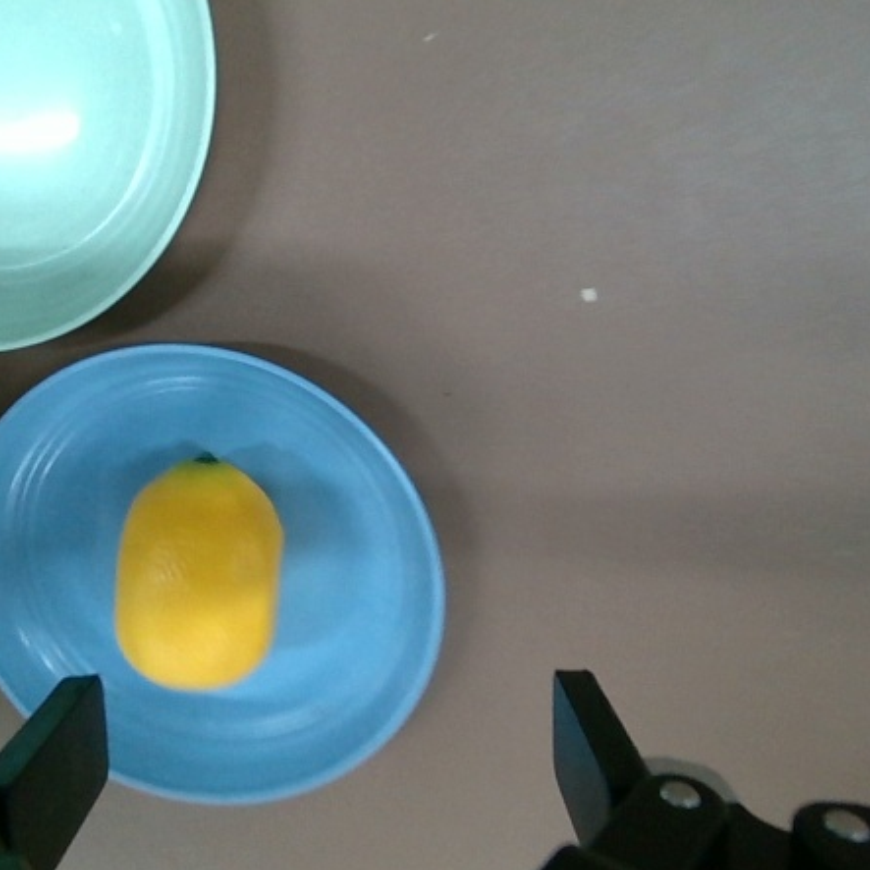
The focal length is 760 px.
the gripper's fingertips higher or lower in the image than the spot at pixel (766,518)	lower
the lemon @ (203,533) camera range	0.265 meters
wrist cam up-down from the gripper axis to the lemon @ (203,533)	0.005 meters up
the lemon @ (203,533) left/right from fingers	0.050 meters left
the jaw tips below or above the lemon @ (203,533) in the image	below
